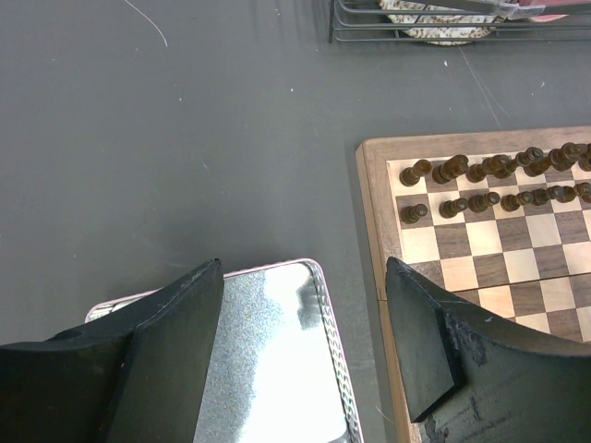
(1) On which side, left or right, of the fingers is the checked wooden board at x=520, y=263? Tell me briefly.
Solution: Right, no doubt.
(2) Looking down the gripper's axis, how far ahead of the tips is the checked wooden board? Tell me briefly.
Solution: About 99 mm, forward only.
